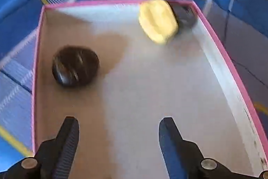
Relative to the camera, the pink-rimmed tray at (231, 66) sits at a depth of twenty centimetres.
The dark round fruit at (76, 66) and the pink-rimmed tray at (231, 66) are fifteen centimetres apart.
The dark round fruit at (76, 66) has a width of four centimetres.
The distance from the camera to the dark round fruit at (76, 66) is nineteen centimetres.
